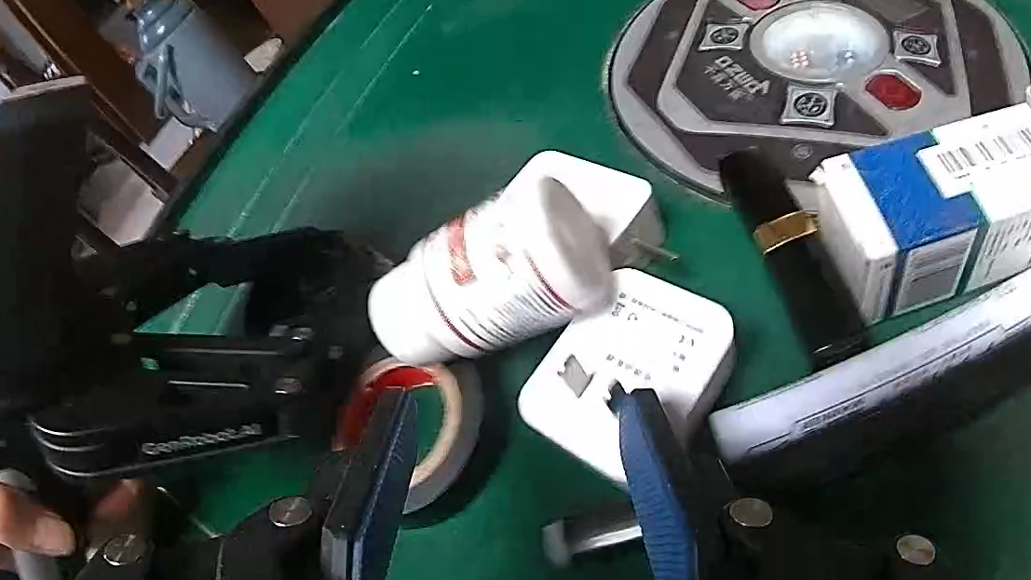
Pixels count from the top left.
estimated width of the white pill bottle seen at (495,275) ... 3.7 centimetres
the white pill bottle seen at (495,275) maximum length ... 6.9 centimetres
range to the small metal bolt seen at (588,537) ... 12.6 centimetres
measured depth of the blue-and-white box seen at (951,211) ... 11.0 centimetres
